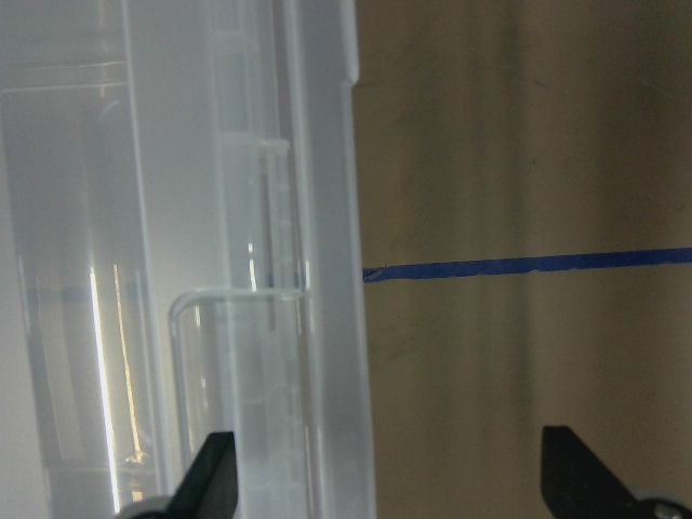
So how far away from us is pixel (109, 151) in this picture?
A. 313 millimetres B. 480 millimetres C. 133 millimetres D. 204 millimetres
A. 313 millimetres
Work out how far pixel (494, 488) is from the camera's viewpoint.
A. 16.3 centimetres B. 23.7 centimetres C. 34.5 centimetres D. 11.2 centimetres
C. 34.5 centimetres
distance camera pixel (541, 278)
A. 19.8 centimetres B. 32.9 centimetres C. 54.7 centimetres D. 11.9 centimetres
B. 32.9 centimetres
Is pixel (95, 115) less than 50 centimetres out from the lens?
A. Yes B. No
A. Yes
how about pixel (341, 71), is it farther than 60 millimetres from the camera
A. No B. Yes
B. Yes
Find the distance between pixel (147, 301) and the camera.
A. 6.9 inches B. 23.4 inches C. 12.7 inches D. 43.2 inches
C. 12.7 inches
